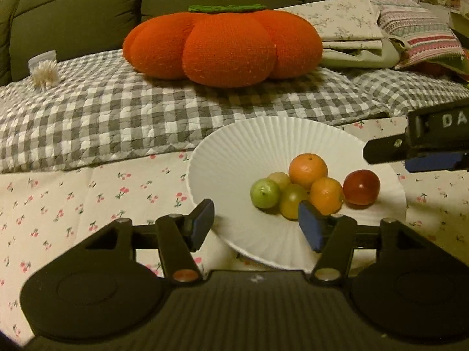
Prompt: In a largest-first ranking, would it be wrong to place the orange pumpkin-shaped cushion at (x=227, y=49) ahead of the green fruit at (x=265, y=192)?
Response: No

Prompt: Placing ten identical items end to end, which would make the longer row: ten of the orange pumpkin-shaped cushion at (x=227, y=49) or the green fruit at (x=265, y=192)?
Response: The orange pumpkin-shaped cushion

